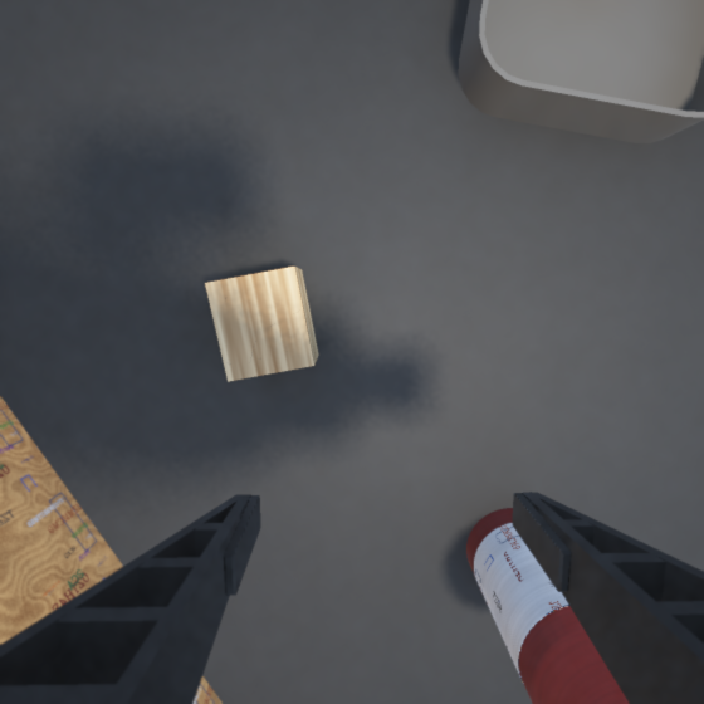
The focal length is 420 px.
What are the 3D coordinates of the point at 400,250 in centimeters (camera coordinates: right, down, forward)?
(2.6, -5.4, 22.5)

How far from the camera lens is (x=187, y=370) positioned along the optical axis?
0.762 feet

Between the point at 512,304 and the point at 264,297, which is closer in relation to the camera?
the point at 264,297

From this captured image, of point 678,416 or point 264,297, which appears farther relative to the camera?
point 678,416

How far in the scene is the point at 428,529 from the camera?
0.248m

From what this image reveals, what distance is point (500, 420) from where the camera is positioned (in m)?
0.239

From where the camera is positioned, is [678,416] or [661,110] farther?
[678,416]

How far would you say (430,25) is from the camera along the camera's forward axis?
0.686ft

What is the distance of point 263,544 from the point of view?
0.814 ft

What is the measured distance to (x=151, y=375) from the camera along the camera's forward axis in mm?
232

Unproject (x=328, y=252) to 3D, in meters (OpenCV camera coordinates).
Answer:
(-0.012, -0.053, 0.224)

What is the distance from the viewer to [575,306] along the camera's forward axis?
231mm

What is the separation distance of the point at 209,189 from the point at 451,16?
0.484 ft

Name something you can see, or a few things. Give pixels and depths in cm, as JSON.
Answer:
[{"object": "block", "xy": [263, 323], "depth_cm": 19.6}, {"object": "bottle", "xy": [536, 620], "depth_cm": 17.3}]

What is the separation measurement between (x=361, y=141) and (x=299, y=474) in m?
0.183

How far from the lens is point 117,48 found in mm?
208

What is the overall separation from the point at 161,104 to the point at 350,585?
0.926 ft

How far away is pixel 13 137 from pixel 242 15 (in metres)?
0.130
